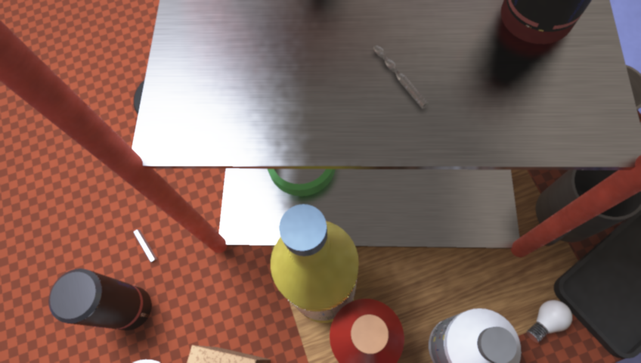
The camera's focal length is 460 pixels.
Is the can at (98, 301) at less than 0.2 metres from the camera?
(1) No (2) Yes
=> 1
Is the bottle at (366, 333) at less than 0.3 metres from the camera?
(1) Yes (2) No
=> 2
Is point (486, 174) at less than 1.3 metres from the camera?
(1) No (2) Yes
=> 2
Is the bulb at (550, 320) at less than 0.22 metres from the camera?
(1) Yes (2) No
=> 2
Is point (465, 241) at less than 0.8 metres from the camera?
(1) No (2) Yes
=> 2
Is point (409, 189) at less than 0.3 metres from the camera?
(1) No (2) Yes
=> 1
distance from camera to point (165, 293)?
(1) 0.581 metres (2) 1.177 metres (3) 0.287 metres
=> 1
